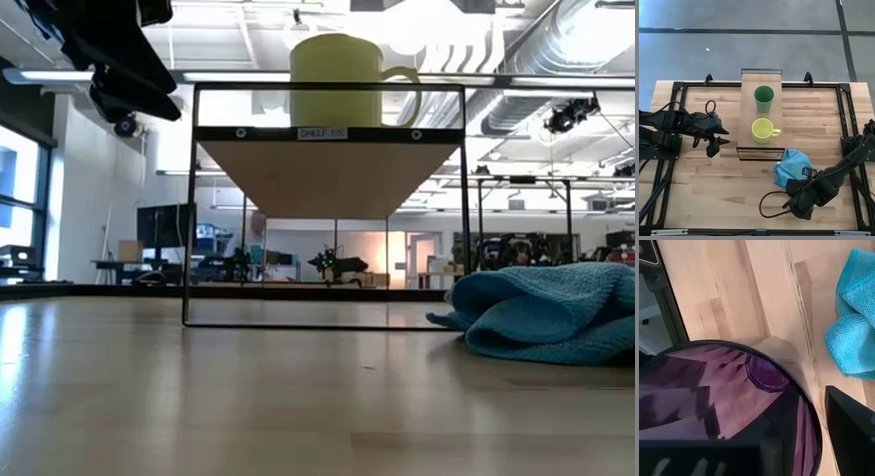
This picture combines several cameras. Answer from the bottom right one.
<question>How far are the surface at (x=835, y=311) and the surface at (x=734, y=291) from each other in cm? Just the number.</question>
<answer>11.5</answer>
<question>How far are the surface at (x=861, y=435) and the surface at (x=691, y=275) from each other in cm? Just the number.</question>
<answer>24.9</answer>
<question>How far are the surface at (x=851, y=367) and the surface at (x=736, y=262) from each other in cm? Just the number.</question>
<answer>16.7</answer>
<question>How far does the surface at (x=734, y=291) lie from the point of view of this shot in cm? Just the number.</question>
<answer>24.5</answer>
